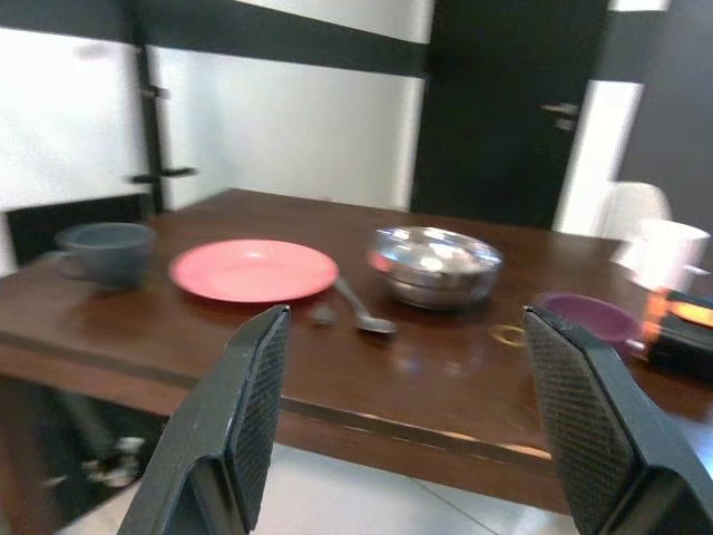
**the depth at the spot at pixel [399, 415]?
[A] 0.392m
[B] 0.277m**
A

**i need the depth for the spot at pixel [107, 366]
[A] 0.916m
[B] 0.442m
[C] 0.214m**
B

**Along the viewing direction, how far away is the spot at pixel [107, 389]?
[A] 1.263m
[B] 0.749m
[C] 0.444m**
C

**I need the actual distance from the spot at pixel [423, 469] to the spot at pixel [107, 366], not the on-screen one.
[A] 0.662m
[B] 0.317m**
B

